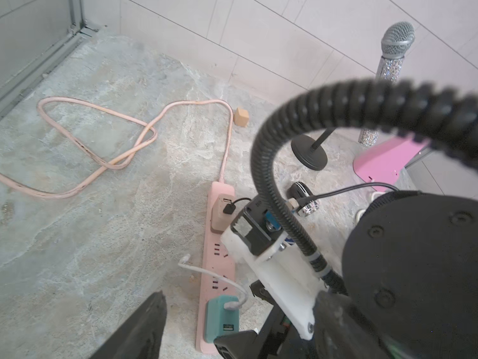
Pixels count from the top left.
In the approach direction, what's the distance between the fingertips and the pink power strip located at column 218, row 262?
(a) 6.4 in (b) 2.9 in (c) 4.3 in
a

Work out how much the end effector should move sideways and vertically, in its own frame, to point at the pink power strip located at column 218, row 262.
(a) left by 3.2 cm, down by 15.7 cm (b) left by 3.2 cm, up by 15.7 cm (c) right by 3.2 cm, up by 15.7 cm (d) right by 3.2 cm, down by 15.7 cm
a

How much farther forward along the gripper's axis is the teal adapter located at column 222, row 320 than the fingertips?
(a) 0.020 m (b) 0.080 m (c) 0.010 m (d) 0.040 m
b

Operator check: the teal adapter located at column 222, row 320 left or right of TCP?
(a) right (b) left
b

